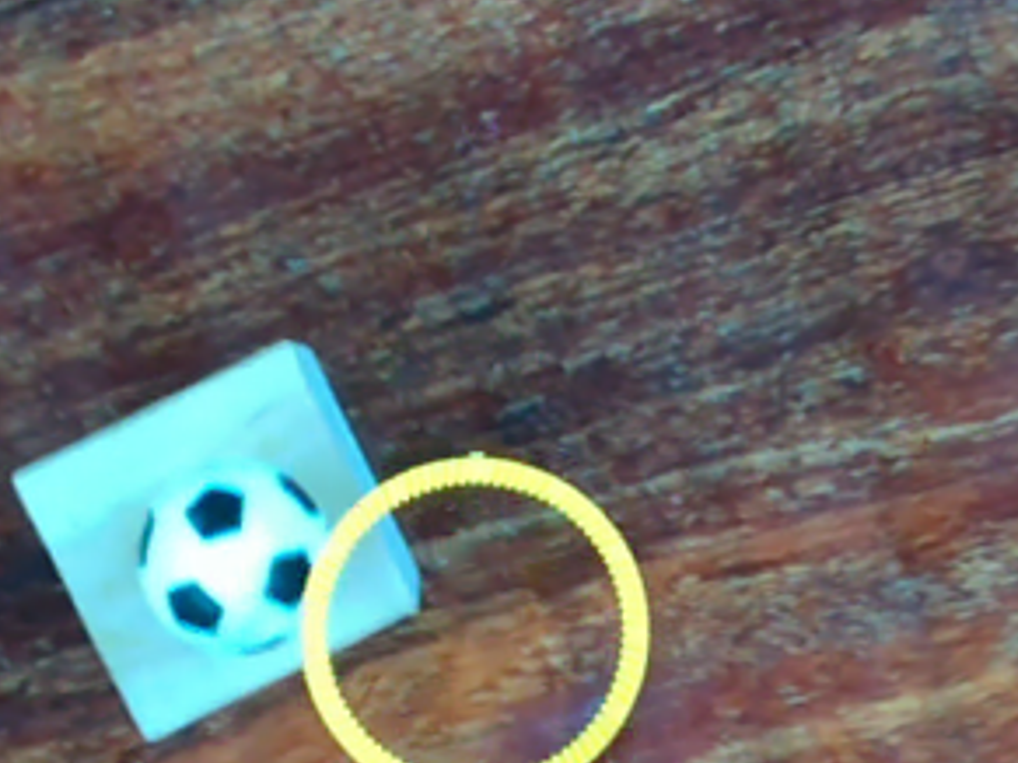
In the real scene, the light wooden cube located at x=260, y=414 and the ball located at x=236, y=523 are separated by 3.7cm, point to point.
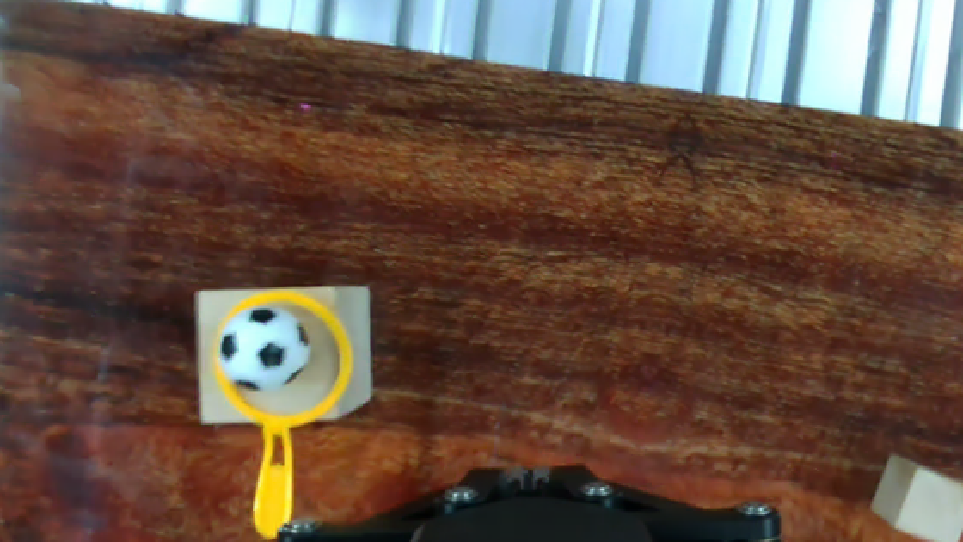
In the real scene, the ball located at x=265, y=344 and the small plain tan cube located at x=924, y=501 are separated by 30.1cm, point to point.
